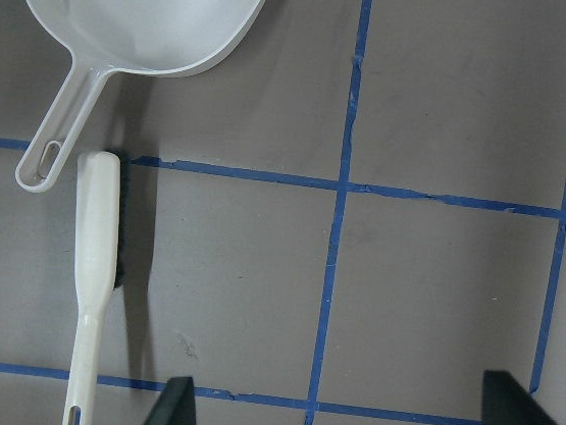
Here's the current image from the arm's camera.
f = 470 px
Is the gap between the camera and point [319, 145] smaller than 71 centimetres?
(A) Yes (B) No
(A) Yes

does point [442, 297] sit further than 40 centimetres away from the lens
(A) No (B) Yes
(B) Yes

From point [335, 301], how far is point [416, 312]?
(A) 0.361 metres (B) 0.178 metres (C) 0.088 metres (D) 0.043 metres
(C) 0.088 metres

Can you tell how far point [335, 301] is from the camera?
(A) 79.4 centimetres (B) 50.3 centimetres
(B) 50.3 centimetres

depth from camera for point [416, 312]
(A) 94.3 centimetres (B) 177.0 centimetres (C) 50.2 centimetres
(C) 50.2 centimetres

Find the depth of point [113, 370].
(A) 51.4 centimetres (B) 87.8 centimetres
(A) 51.4 centimetres

